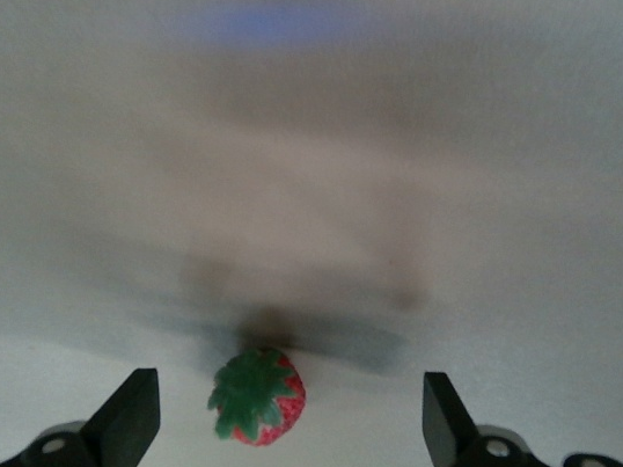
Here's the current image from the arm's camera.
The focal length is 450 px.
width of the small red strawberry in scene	0.029m
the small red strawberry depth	0.143m
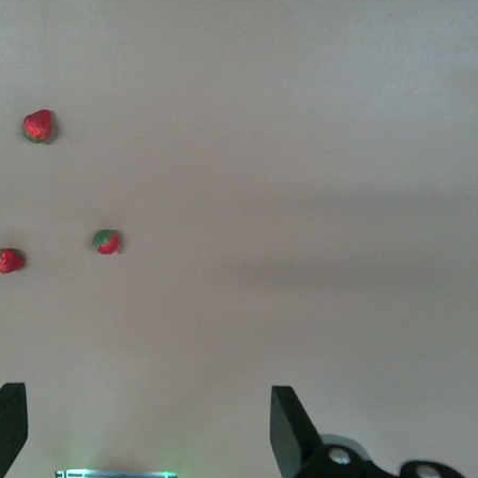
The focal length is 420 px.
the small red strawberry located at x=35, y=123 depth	0.459m
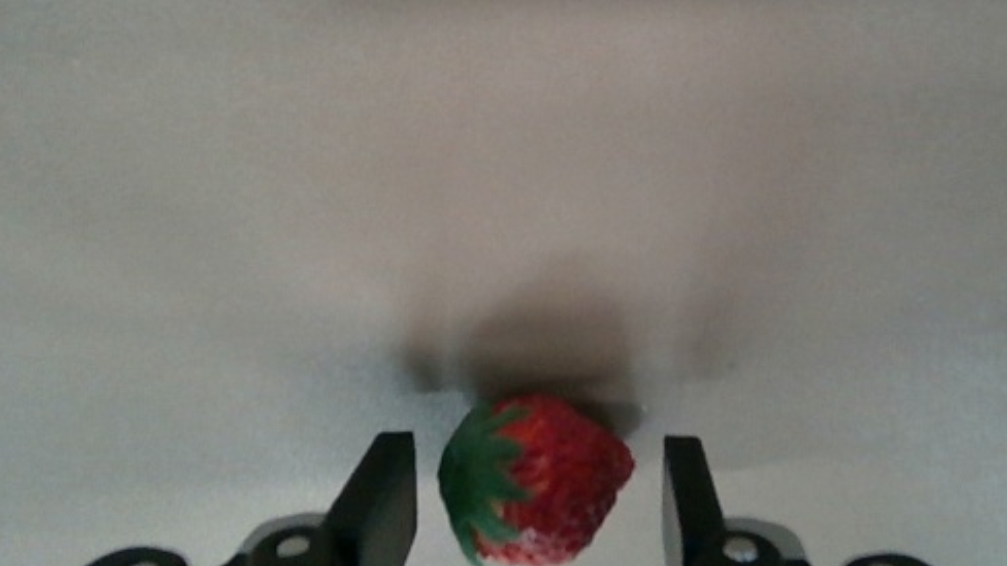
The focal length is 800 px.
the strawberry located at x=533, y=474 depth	0.135m
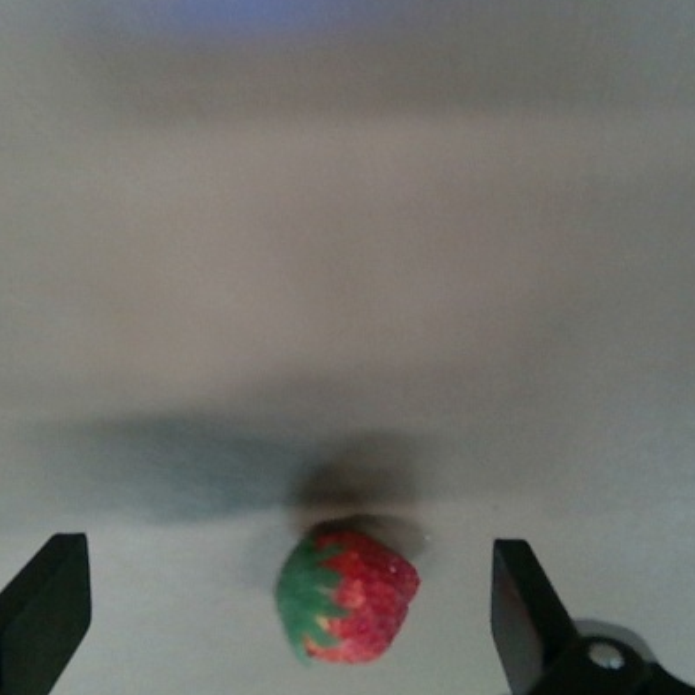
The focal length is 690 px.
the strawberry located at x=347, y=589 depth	0.158m
